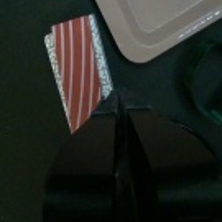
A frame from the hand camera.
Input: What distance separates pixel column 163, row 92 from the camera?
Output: 20.6 cm
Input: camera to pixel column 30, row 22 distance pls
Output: 18.7 cm
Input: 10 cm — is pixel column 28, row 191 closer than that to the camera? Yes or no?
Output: No
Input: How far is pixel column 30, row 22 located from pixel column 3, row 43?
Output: 2.4 cm
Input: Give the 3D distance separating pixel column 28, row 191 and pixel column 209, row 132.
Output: 15.1 cm
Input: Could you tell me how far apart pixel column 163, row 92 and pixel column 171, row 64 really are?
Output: 1.8 cm
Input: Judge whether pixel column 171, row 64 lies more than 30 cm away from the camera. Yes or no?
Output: No
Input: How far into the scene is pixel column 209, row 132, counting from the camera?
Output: 21.3 cm
